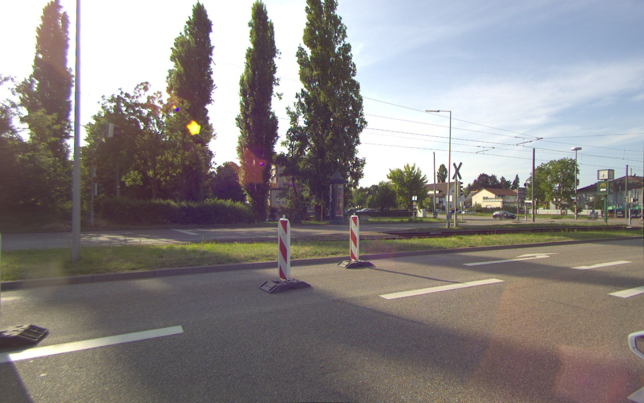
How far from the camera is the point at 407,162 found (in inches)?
2561

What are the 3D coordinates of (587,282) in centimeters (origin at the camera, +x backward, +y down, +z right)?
(-642, 146, 512)

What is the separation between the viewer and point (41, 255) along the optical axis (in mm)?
7628

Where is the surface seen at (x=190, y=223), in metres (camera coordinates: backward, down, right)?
(-25.75, 1.44, -10.42)

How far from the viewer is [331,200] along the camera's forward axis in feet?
112

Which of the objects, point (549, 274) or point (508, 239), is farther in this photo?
point (508, 239)

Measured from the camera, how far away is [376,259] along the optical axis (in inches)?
333

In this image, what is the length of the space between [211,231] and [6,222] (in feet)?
43.2

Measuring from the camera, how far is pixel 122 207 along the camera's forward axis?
24.3m

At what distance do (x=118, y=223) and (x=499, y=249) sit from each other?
75.9 ft

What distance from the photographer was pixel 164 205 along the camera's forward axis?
25686 millimetres

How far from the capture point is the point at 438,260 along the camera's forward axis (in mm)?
8546

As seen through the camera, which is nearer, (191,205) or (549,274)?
(549,274)

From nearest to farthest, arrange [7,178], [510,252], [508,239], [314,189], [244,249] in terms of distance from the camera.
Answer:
[244,249], [510,252], [508,239], [7,178], [314,189]

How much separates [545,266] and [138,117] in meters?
24.8

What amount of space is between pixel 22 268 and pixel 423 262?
8.25 metres

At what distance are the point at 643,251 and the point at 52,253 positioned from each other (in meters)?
17.4

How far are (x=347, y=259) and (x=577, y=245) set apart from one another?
387 inches

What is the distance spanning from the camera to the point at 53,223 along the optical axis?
20.9 metres

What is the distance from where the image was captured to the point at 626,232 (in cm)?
1686

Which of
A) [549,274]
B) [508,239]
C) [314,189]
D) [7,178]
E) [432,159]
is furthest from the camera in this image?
[432,159]

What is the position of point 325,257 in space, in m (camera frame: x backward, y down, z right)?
(-8.46, 1.31, 0.04)
